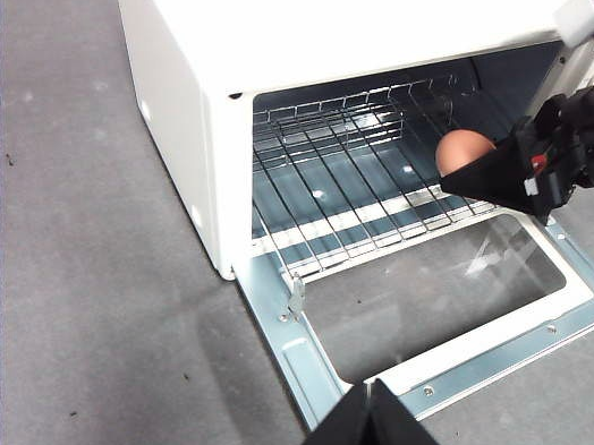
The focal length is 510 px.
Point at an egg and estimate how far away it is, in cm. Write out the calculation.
Position in the image: (460, 146)
Edges: (436, 160), (483, 134)
Size in pixels = sqrt((483 - 436)**2 + (160 - 134)**2) = 54 px
Real size ~ 4.3 cm
Depth = focal length * real size / size in pixels = 510 * 4.3 / 54 = 40.6 cm
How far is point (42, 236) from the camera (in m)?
0.412
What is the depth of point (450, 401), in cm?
35.8
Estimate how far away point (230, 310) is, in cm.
40.9
